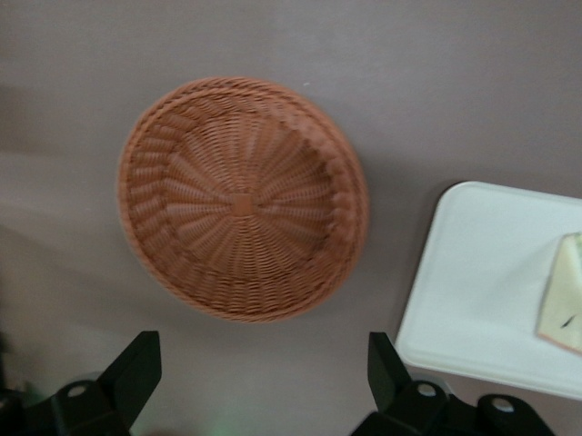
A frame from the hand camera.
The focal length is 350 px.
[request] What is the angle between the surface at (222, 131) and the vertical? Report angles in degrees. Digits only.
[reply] 86
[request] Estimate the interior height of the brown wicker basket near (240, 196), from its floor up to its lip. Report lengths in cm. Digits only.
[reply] 4.7
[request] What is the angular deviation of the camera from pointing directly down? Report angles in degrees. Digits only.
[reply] 20
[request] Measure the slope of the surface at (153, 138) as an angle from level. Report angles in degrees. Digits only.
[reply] 60
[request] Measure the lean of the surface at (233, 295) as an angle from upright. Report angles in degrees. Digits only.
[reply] 34
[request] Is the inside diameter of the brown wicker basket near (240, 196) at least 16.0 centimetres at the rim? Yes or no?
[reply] yes
